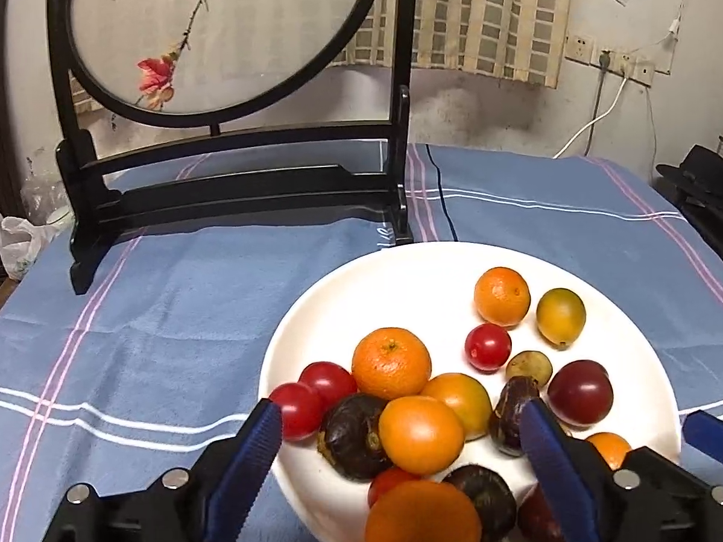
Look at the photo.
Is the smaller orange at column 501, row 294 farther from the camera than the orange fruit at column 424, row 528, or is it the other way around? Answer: smaller orange
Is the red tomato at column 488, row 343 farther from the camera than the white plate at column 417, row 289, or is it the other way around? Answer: white plate
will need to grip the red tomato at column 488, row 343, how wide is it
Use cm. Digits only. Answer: 2.9
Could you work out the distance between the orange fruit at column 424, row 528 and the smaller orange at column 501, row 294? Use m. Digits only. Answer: 0.174
